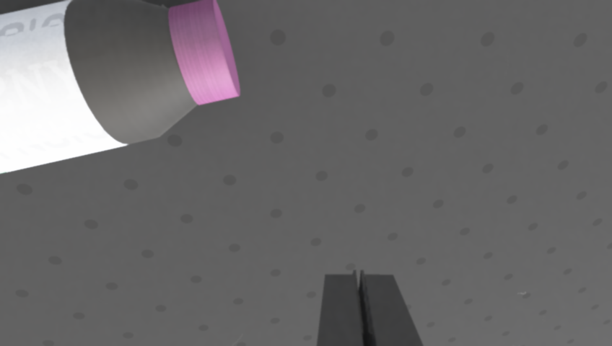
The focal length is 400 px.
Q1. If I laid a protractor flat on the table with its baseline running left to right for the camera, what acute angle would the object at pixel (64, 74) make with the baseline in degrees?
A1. 10

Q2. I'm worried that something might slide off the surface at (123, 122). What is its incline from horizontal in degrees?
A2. 21

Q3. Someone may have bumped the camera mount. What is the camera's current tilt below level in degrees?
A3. 55

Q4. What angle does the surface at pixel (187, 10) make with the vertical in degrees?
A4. 16

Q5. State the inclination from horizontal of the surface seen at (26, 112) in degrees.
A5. 3

